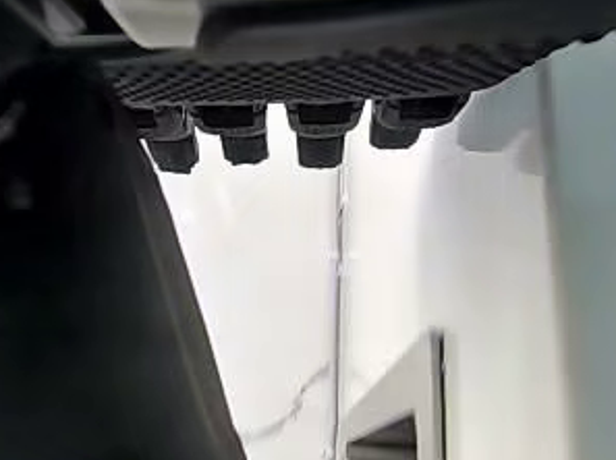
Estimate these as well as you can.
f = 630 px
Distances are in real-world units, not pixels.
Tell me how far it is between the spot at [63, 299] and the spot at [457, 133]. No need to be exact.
5 in
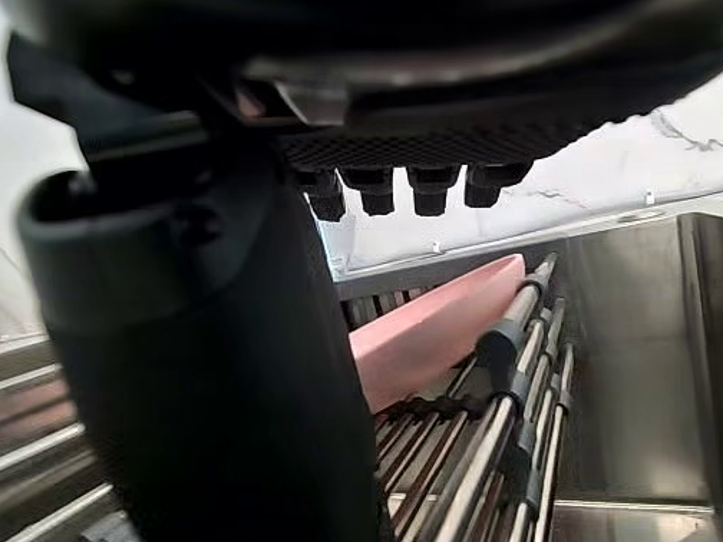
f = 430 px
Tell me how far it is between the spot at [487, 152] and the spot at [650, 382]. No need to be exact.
10 in
